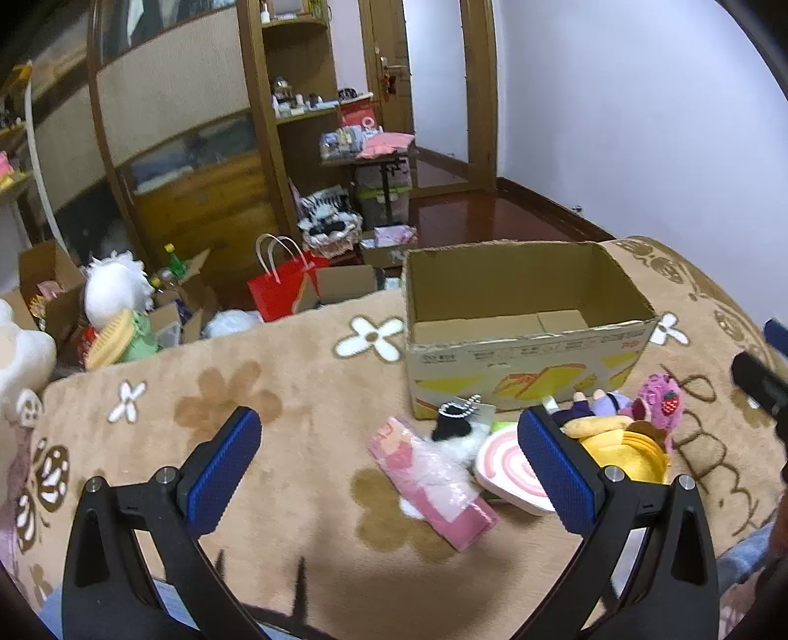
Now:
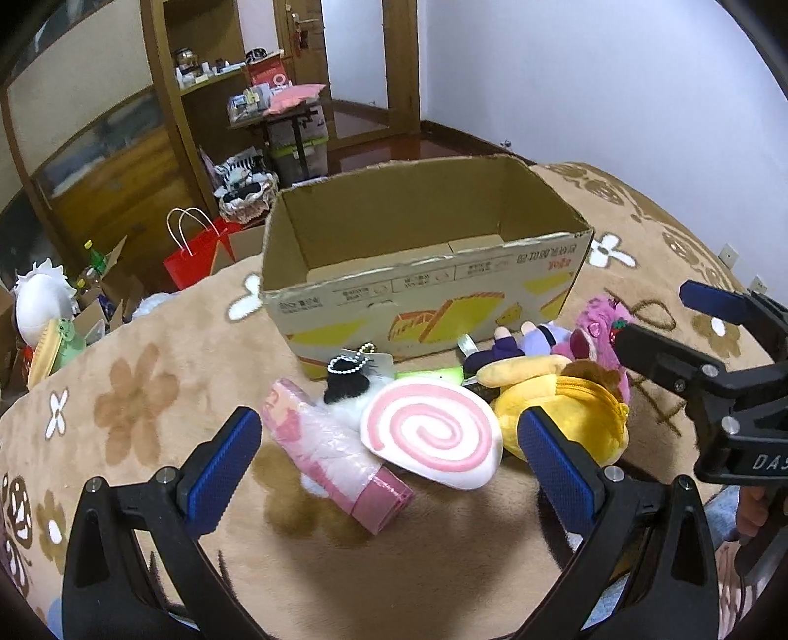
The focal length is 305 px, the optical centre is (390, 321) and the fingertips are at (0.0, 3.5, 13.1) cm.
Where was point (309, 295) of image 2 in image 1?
[449, 352]
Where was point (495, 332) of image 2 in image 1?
[573, 396]
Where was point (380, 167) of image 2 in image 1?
[494, 243]
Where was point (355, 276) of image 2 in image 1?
[489, 343]
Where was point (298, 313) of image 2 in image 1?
[434, 364]
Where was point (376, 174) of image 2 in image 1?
[489, 249]
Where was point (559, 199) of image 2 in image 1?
[634, 288]
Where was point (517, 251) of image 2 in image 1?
[603, 333]
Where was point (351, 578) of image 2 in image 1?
[428, 589]
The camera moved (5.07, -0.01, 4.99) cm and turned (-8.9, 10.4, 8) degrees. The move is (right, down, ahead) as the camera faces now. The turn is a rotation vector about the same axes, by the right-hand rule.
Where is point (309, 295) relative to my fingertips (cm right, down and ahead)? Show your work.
Match in image 1: (449, 352)
Lens distortion: small
With the camera's turn undone = (449, 352) rotated by (8.9, -10.4, -8) degrees = (393, 300)
Parallax in x = 393 - 309 = 84 px
Pixels from centre = 393 - 390 = 3 px
Depth = (focal length * move right - pixels from centre * move ahead) / parallax = (305 * 5.07 - 3 * 4.99) / 84 = (1546.35 - 14.97) / 84 = 1531.38 / 84 = 18.2 cm
Right of the camera = (x - centre x) * depth / focal length = (309 - 390) * 18.2 / 305 = -4.8 cm
Down from the camera = (y - centre y) * depth / focal length = (295 - 321) * 18.2 / 305 = -1.6 cm
Offset = (right, down, depth) - fingertips = (-4.8, -1.6, 18.2) - (0.0, 3.5, 13.1) = (-4.8, -5.1, 5.1) cm
Between the fingers? no
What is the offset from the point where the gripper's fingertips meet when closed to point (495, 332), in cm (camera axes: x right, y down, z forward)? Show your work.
Match in image 1: (573, 396)
Lens distortion: too large to triangulate
Depth by eye ~ 24.1 cm
Right of the camera ~ 8.7 cm
Down from the camera ~ 0.9 cm
Offset = (right, down, depth) - fingertips = (8.7, 0.9, 24.1) - (0.0, 3.5, 13.1) = (8.7, -2.6, 11.0) cm
Between the fingers? no
